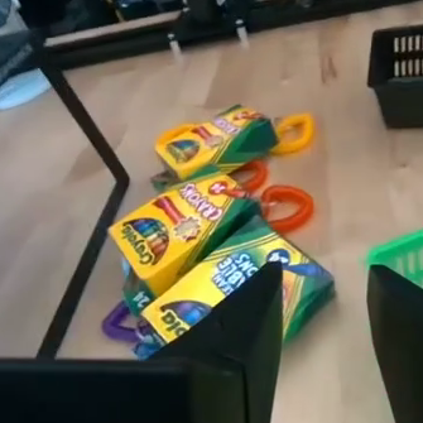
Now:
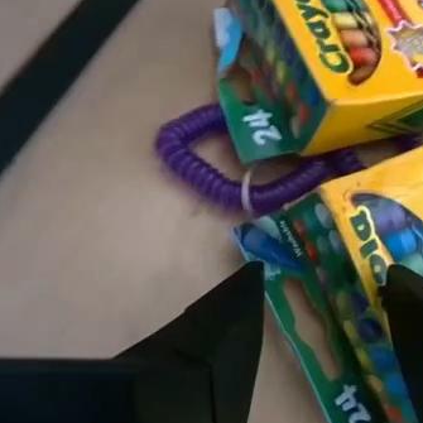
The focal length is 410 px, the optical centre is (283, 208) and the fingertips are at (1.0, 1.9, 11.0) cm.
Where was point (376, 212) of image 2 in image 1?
[176, 309]
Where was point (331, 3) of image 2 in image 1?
[146, 233]
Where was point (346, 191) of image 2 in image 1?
[157, 306]
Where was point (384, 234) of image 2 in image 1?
[183, 316]
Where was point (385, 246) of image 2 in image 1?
[184, 321]
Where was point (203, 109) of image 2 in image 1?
[119, 304]
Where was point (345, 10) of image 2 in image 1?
[152, 232]
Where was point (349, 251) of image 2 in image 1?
[158, 332]
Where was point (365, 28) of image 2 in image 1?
[161, 234]
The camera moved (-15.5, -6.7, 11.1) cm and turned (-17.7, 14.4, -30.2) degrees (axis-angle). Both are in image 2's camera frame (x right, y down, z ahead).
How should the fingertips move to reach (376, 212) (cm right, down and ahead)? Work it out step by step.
Same point in image 1: (176, 309)
Lens distortion: small
With the camera's turn undone = (176, 309) rotated by (17.7, -14.4, 30.2) degrees = (53, 86)
Shift in x = 53 - 376 = -323 px
Pixels from centre = 53 - 283 = -230 px
Depth = (focal length * move right - pixels from centre * move ahead) / shift = (410 * (-15.5) - (-230) * 11.1) / (-323) = (-6355 - (-2553)) / (-323) = -3802 / (-323) = 11.8 cm
Right of the camera = (x - centre x) * depth / focal length = (376 - 283) * 11.8 / 410 = 2.7 cm
Down from the camera = (y - centre y) * depth / focal length = (212 - 208) * 11.8 / 410 = 0.1 cm
Offset = (right, down, depth) - fingertips = (2.7, 0.1, 11.8) - (1.0, 1.9, 11.0) = (1.7, -1.8, 0.8) cm
Is that point where the fingertips would close? maybe
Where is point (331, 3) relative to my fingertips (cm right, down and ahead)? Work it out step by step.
Same point in image 1: (146, 233)
Lens distortion: small
With the camera's turn undone = (146, 233) rotated by (17.7, -14.4, 30.2) degrees = (53, -14)
Shift in x = 53 - 331 = -278 px
Pixels from centre = 53 - 283 = -230 px
Depth = (focal length * move right - pixels from centre * move ahead) / shift = (410 * (-15.5) - (-230) * 11.1) / (-278) = (-6355 - (-2553)) / (-278) = -3802 / (-278) = 13.7 cm
Right of the camera = (x - centre x) * depth / focal length = (331 - 283) * 13.7 / 410 = 1.6 cm
Down from the camera = (y - centre y) * depth / focal length = (3 - 208) * 13.7 / 410 = -6.8 cm
Offset = (right, down, depth) - fingertips = (1.6, -6.8, 13.7) - (1.0, 1.9, 11.0) = (0.6, -8.7, 2.7) cm
Is that point where the fingertips would close? no
